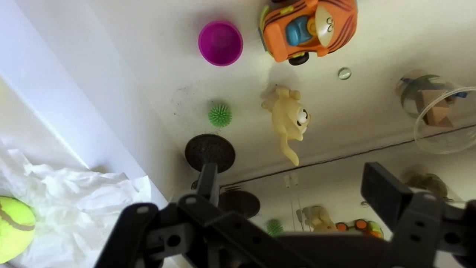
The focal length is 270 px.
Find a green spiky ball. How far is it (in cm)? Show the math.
Position in the image: (220, 114)
Edges: (209, 121), (230, 111)
Size in the image = √((230 − 209)² + (121 − 111)²) = 23 px
Physical size ≈ 3.7 cm
Distance = focal length × physical size / size in the image = 270 × 3.7 / 23 = 43.4 cm
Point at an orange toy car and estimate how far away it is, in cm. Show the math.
Position in the image: (311, 26)
Edges: (261, 39), (356, 22)
Size in the image = √((356 − 261)² + (39 − 22)²) = 97 px
Physical size ≈ 10.4 cm
Distance = focal length × physical size / size in the image = 270 × 10.4 / 97 = 28.9 cm
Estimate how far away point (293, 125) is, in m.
0.336
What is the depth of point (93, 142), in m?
0.300
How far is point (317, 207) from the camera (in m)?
0.574
